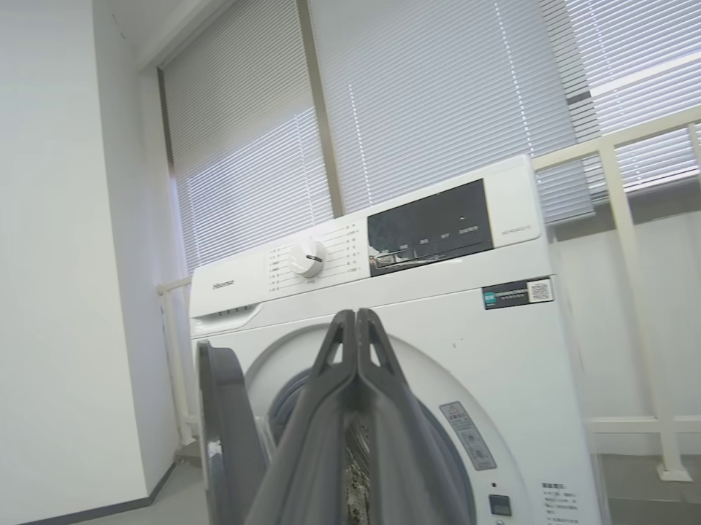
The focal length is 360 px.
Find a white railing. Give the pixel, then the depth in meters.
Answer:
[693, 117], 0.813 meters

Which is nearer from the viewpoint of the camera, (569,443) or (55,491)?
(569,443)

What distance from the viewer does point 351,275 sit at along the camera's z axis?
0.449 meters

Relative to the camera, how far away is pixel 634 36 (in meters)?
0.917

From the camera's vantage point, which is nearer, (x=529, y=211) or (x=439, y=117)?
(x=529, y=211)

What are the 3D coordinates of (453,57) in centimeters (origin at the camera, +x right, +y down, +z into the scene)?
(34.3, -68.1, 117.1)

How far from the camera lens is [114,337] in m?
1.351

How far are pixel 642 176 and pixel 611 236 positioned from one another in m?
0.169

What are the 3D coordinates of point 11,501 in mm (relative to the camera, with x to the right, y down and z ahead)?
(-1180, 834, 1156)

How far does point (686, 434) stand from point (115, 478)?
1.867 metres

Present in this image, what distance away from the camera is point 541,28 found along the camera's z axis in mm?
1037

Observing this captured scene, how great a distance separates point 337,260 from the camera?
0.464 m

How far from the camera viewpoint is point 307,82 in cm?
149.9

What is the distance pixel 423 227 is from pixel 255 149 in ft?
4.698

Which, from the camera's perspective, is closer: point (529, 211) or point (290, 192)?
point (529, 211)

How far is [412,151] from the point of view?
122.9cm

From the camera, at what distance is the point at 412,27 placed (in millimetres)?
1253

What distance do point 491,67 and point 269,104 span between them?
966mm
